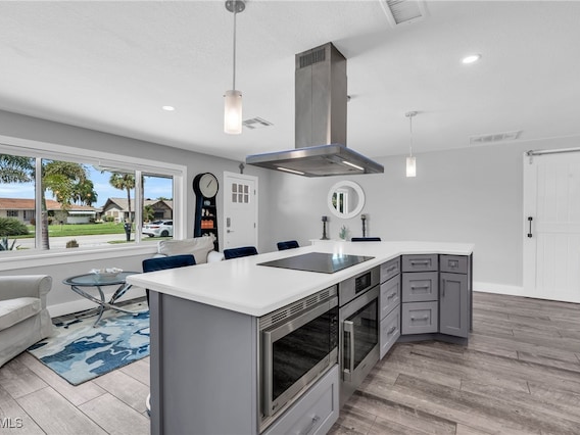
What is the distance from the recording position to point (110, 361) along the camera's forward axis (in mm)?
2456

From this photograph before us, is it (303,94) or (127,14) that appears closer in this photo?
(127,14)

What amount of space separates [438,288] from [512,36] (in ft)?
6.73

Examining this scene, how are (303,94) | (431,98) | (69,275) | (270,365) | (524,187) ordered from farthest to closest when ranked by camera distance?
(524,187)
(69,275)
(431,98)
(303,94)
(270,365)

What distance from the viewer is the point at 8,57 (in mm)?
2073

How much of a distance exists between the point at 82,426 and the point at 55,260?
98.3 inches

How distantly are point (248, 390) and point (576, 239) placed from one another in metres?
5.20

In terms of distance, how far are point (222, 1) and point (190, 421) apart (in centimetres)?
208

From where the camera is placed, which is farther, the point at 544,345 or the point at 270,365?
the point at 544,345

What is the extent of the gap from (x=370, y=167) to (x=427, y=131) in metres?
1.96

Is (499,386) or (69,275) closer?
(499,386)

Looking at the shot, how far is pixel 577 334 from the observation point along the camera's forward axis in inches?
128

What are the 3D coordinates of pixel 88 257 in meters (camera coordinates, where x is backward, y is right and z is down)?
(-3.84, -2.57, 0.51)

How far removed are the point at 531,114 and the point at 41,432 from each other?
16.2ft

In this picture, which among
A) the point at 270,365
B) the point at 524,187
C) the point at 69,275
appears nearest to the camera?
the point at 270,365

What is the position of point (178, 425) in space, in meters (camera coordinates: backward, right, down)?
(-1.47, -0.54, 1.00)

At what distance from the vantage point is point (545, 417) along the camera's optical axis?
1934mm

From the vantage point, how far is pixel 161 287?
58.5 inches

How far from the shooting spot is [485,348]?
289cm

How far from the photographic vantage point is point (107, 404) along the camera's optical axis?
1936mm

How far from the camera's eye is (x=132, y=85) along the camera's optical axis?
100 inches

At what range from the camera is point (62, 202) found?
373cm

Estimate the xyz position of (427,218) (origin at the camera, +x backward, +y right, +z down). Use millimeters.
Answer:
(-5354, 2330, 9)
